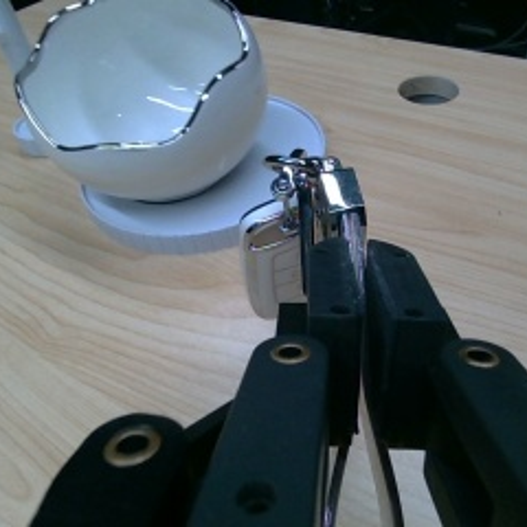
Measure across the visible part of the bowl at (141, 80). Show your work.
Real size: about 12.9 cm
Opposite edges: (20, 101), (264, 101)
Size in pixels = 264 - 20 = 244 px
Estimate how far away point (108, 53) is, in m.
0.302
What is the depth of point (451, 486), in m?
0.070
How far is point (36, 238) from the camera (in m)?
0.302
